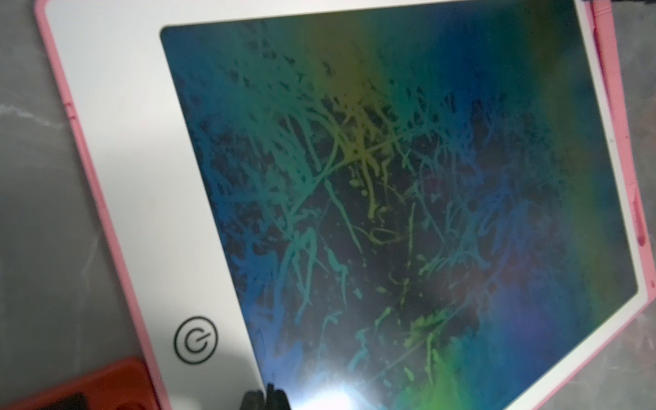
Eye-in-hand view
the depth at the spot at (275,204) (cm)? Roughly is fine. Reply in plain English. From the lens, the spot at (275,204) is about 10 cm away.
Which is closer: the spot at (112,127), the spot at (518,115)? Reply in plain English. Out of the spot at (112,127) and the spot at (518,115), closest to the camera is the spot at (112,127).
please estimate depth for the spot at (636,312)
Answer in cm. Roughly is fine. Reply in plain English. Looking through the camera, the spot at (636,312) is about 21 cm away.
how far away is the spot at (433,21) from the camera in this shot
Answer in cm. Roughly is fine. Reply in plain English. The camera sees the spot at (433,21) at a depth of 15 cm.
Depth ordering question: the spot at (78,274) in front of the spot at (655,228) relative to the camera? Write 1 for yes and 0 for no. 1
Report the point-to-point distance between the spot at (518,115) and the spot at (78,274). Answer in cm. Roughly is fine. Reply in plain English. The distance from the spot at (518,115) to the spot at (78,274) is 19 cm.
